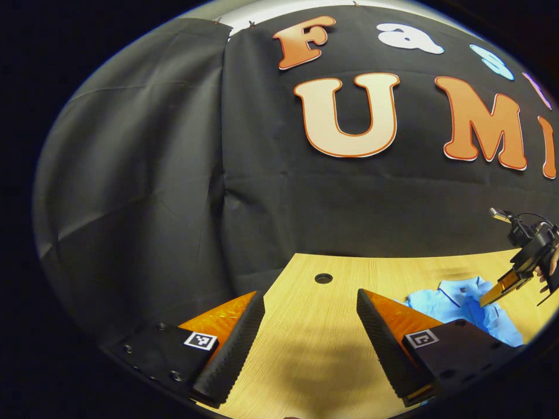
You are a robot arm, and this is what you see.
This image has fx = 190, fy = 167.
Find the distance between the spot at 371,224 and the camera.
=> 535 mm
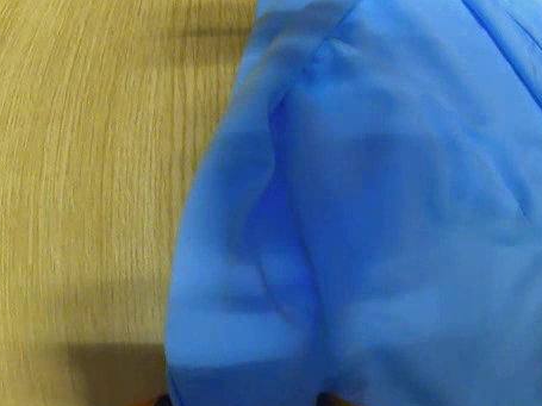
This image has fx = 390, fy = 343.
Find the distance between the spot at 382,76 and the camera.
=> 161 mm
